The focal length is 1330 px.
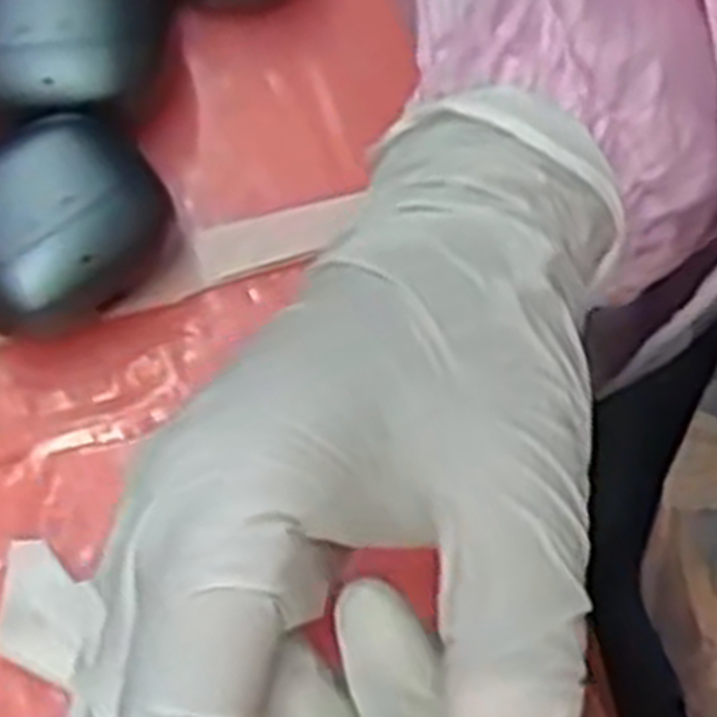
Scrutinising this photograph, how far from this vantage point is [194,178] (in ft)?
1.207

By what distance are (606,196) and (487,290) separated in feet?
0.148

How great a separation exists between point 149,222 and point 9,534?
0.275ft

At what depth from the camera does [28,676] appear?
31.0 centimetres

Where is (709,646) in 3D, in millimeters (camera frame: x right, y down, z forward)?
(76, 62, 279)

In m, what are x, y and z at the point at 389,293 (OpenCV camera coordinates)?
(0.005, -0.010, 0.217)

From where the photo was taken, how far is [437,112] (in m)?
0.253

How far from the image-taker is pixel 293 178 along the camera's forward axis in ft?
1.198

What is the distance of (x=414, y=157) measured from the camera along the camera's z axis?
0.810 feet

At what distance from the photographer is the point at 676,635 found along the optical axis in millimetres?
291

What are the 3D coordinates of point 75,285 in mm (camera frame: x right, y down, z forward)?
(-68, -17, 331)

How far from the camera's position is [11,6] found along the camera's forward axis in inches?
14.03

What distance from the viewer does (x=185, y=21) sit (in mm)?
381

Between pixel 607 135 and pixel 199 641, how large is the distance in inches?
5.02

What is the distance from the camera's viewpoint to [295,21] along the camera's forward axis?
393 mm
